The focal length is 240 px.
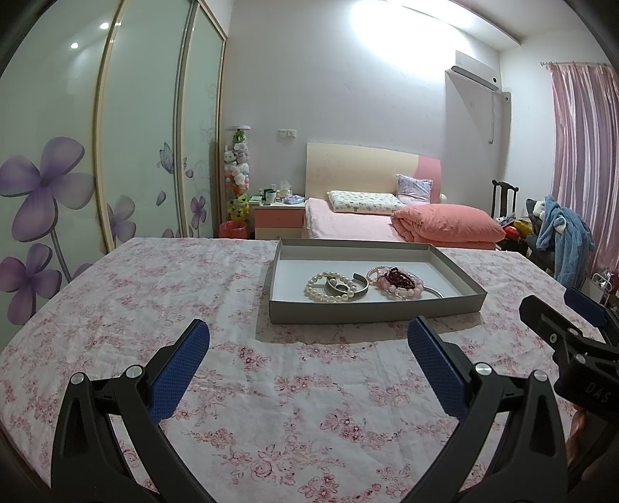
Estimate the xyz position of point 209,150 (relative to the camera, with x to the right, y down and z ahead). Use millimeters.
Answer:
(-891, -899, 1867)

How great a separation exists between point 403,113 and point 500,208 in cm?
151.0

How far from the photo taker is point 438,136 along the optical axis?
84.55 inches

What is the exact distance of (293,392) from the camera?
0.623 ft

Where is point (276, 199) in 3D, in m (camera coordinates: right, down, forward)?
(-0.301, -0.472, 2.143)

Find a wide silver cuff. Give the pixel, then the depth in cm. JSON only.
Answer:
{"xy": [358, 293], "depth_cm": 33.6}

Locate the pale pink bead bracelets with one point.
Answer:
(391,288)

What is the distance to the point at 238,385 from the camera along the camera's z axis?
0.627ft

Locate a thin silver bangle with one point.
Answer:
(433, 290)

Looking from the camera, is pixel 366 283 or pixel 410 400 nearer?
pixel 410 400

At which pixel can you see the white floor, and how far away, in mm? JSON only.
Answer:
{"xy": [377, 361], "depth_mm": 228}

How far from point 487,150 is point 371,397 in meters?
3.314

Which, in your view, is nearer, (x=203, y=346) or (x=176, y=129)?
(x=203, y=346)

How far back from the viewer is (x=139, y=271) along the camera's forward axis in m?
0.365

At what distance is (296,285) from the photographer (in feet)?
1.193

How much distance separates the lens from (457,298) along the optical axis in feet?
0.920

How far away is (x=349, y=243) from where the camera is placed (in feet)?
1.517

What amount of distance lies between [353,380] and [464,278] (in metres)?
0.282

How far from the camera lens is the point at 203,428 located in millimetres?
141

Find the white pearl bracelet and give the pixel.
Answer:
(331, 288)

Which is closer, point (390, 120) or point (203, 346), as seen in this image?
point (203, 346)

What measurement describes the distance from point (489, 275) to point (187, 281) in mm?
602
